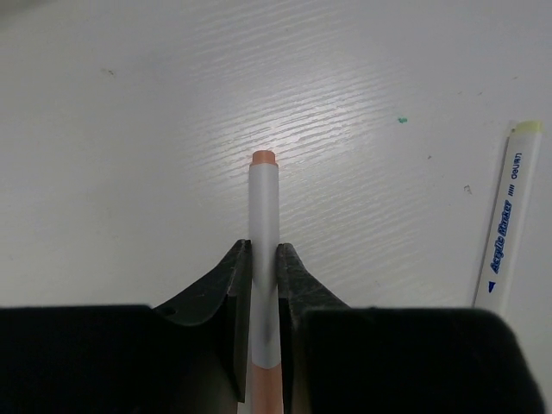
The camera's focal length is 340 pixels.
Input: Work out whether the white wood-grain table at [130, 130] or pixel [236, 293] is the more distant one.
A: pixel [236, 293]
B: the white wood-grain table at [130, 130]
Output: B
Input: What is the distance between the camera and the pale yellow cap at [528, 127]?
A: 157 millimetres
B: 107 millimetres
Output: A
Input: Is pixel [172, 45] at less than 80 millimetres from the camera?
A: No
B: Yes
Output: A
Input: What's the depth of pixel [524, 126] in this frame?
A: 158 millimetres
B: 76 millimetres
Output: A
Input: What is the depth value of pixel [116, 90]?
A: 156 millimetres
B: 251 millimetres
Output: A
Input: The white wood-grain table at [130, 130] is how far from the pale yellow cap at [528, 127]?
A: 107 millimetres
B: 186 millimetres
Output: B
Input: Please tell me the depth of pixel [178, 155] as seen from the camera.
A: 155 millimetres
B: 319 millimetres
Output: A
Input: If I'm looking through this camera, how far away is pixel [180, 214]?
A: 76 millimetres
B: 107 millimetres
C: 152 millimetres
Output: C
